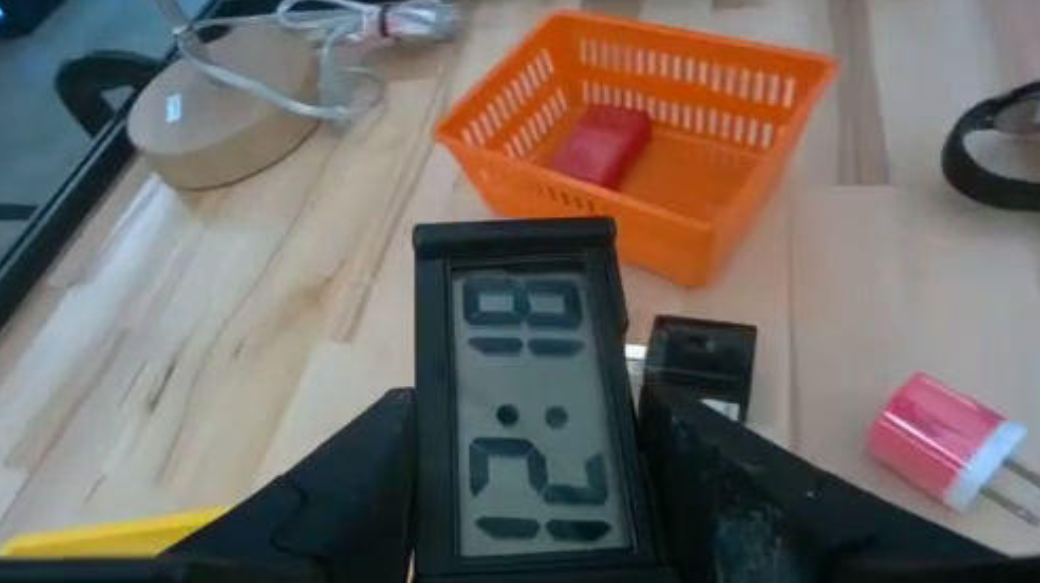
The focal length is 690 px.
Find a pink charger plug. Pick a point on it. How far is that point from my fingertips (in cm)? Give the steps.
Where the fingertips would meet: pixel (537, 420), depth ≈ 11.0 cm
Pink charger plug: pixel (941, 438), depth ≈ 21.6 cm
Ahead = object depth − fingertip depth = 21.6 − 11.0 = 10.6 cm
Right of the fingertips ≈ 13.9 cm
Down from the fingertips ≈ 2.5 cm
Total distance = √(ahead² + right² + down²) = √(10.6² + 13.9² + 2.5²) = 17.7 cm
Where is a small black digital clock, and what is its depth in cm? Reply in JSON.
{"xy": [537, 537], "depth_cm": 8.9}
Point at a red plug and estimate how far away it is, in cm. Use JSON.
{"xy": [603, 146], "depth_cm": 35.8}
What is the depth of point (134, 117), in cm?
47.8
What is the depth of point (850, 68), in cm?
36.7
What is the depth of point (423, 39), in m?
0.483
